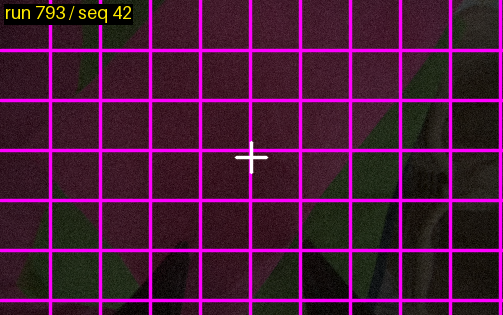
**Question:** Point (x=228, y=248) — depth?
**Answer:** Around 101 mm.

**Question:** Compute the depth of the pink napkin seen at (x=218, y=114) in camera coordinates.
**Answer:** The pink napkin seen at (x=218, y=114) sits about 97 mm away.

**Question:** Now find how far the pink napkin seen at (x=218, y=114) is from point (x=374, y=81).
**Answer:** About 83 mm apart.

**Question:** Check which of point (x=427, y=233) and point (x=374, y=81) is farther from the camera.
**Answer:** Point (x=427, y=233) is further.

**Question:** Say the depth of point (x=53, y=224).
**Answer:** About 100 mm.

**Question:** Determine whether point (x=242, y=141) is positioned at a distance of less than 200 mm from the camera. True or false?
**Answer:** True.

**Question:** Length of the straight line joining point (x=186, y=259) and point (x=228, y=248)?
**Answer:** approx 23 mm

